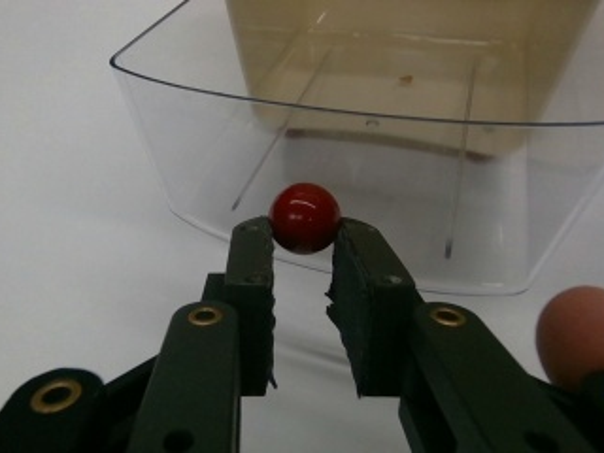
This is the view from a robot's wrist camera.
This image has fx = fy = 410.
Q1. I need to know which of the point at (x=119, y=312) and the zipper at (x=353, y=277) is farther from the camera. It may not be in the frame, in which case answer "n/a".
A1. n/a

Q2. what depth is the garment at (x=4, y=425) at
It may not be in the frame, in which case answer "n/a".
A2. n/a

